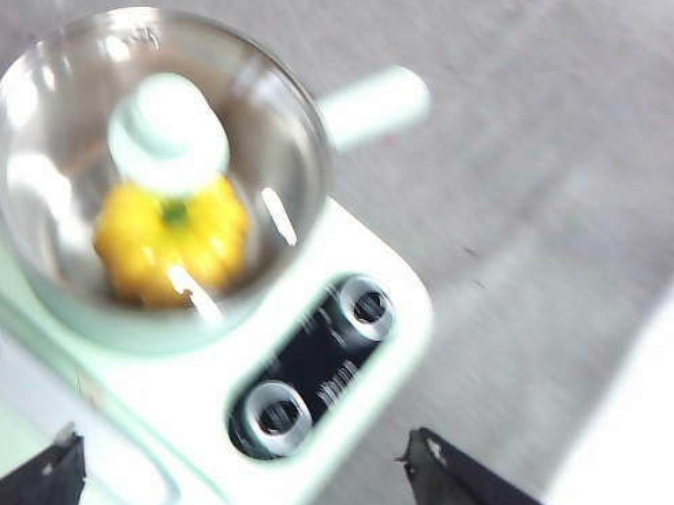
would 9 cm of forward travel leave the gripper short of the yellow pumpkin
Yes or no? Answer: yes
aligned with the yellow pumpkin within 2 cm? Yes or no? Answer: no
